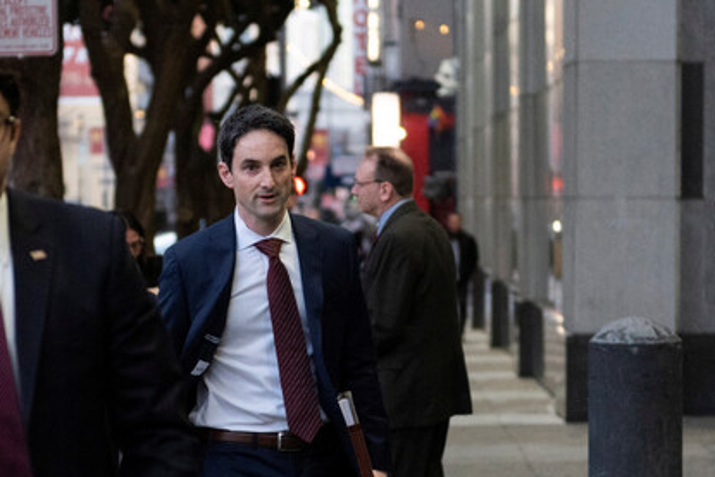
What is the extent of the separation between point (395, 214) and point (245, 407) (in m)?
3.15

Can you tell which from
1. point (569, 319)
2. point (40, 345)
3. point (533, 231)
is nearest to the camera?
point (40, 345)

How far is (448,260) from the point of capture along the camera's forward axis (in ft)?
29.9

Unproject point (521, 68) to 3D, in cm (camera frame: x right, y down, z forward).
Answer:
(178, -185, 2502)

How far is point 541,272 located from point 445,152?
5366cm

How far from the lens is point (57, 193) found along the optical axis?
19.4 metres

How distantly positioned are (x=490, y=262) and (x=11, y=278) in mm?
29997

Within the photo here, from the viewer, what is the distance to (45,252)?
12.6 ft

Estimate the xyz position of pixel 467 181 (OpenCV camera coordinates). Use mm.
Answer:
(2023, -1041, 42158)

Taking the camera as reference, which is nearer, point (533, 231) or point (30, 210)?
point (30, 210)

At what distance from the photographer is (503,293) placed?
2911cm

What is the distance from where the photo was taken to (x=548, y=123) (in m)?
21.2

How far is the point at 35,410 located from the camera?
3.75 meters

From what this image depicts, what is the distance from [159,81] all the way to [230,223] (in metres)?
16.8

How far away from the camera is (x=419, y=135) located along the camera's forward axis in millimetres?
50766

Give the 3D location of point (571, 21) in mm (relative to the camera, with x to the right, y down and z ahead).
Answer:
(1620, -1645, 17499)

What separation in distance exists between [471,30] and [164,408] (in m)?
35.8

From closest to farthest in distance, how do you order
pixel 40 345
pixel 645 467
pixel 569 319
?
pixel 40 345
pixel 645 467
pixel 569 319

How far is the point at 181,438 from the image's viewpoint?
397 centimetres

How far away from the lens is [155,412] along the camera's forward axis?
3936 millimetres

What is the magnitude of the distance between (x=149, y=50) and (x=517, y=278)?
505cm

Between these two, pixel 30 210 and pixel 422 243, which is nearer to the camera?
pixel 30 210
